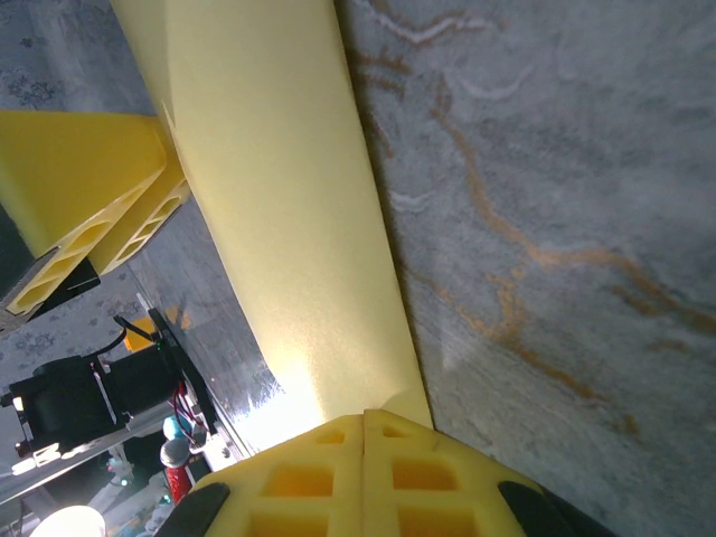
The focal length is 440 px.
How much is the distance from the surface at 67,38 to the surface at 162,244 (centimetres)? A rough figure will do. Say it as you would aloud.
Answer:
seventeen centimetres
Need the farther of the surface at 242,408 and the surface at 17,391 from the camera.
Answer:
the surface at 17,391
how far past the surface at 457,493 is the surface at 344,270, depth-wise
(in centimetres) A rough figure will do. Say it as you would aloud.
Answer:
two centimetres
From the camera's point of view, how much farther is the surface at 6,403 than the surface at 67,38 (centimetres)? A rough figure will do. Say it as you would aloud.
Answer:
seven centimetres
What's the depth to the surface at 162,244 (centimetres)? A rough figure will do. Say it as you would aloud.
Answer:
twenty-nine centimetres
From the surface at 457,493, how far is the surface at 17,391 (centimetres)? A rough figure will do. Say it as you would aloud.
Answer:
forty-seven centimetres
